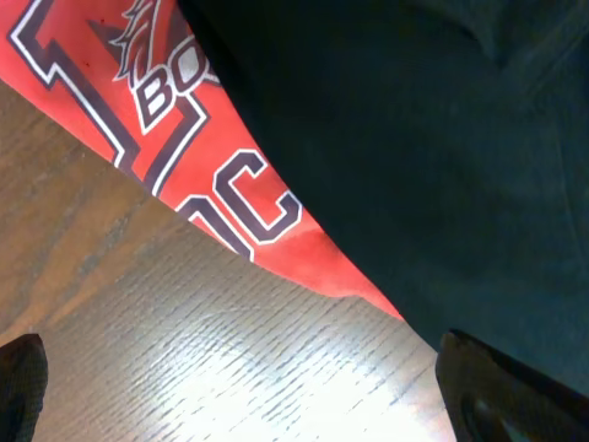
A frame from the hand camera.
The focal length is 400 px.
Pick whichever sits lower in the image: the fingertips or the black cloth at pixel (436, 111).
the fingertips

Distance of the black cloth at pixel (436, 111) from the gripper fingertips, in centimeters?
17.0

